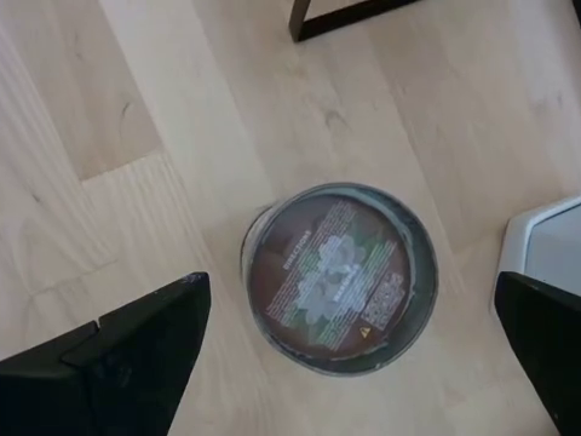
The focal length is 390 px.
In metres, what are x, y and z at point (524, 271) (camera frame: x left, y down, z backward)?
(-0.145, 0.033, -0.232)

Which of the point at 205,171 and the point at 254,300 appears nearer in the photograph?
the point at 254,300

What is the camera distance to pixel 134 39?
22.4 centimetres

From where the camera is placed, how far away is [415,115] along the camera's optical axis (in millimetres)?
249

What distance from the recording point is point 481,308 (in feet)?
0.835

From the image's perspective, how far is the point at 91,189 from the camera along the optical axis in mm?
219

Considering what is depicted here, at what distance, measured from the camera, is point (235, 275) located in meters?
0.231

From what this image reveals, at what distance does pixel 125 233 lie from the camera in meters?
0.222

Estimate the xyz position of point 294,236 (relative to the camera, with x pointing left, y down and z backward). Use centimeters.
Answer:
(-0.2, 0.7, -15.4)

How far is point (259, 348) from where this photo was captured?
0.232 metres

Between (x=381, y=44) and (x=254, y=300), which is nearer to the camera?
(x=254, y=300)

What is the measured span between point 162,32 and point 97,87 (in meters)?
0.048

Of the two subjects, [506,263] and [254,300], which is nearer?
[254,300]

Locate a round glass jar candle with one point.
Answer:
(340, 273)

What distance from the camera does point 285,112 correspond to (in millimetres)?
237

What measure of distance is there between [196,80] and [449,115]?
0.161 meters

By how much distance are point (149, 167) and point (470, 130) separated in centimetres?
20.4

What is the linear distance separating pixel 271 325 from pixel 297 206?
49 millimetres
